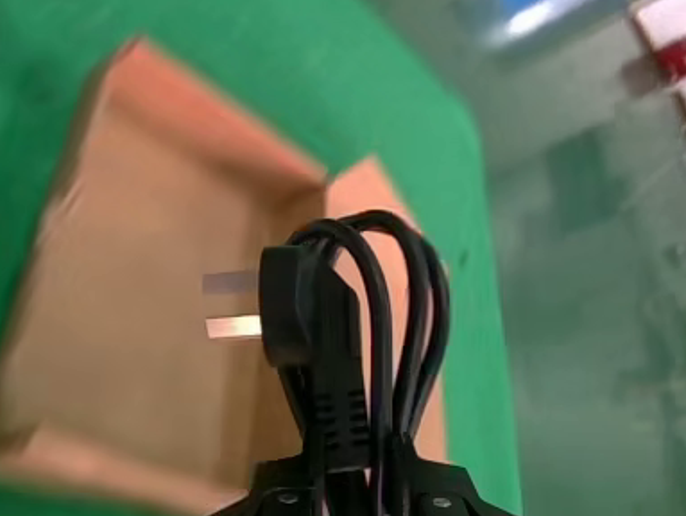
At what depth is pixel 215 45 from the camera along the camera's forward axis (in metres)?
0.553

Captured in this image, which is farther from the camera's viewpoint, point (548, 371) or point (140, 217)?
point (548, 371)

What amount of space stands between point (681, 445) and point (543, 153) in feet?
5.200

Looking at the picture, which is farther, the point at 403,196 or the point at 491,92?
the point at 491,92

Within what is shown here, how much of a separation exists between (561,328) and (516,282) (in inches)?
13.58

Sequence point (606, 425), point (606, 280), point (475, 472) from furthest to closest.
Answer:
1. point (606, 280)
2. point (606, 425)
3. point (475, 472)

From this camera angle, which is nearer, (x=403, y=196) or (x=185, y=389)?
(x=185, y=389)

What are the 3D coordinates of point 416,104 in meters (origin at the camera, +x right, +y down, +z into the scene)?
(0.085, -0.178, 0.807)

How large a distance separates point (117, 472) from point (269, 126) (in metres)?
0.332

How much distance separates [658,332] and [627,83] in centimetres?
261.3

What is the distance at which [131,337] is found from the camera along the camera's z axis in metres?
0.402

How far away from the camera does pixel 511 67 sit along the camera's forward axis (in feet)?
12.651

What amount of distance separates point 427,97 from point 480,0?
339.6 cm

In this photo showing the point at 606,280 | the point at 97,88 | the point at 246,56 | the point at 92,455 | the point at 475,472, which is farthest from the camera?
the point at 606,280

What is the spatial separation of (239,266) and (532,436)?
6.739 ft

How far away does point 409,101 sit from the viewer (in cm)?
79.3

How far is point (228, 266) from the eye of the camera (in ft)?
1.580

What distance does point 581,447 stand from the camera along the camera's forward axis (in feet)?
8.627

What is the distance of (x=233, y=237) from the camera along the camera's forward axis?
1.618ft

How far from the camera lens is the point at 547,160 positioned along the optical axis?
144.57 inches

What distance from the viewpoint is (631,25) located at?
6.676m

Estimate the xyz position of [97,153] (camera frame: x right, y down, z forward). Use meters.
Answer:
(-0.150, -0.064, 0.424)

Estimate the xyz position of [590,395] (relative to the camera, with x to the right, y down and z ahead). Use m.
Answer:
(0.999, 0.551, 2.887)
